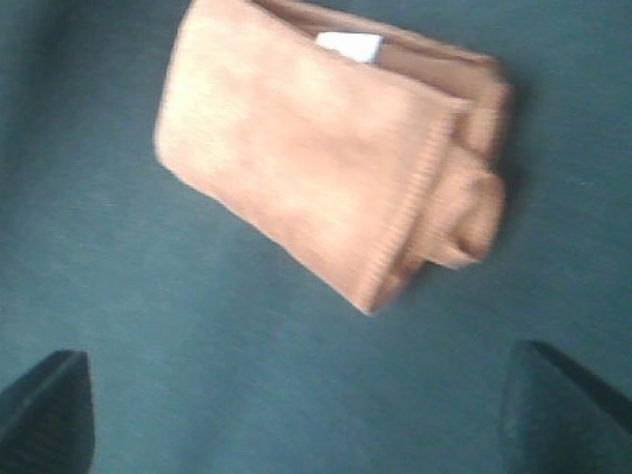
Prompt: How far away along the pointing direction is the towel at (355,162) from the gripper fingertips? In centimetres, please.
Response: 20.5 cm.

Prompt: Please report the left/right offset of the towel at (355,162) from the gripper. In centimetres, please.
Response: Right: 3.3 cm.

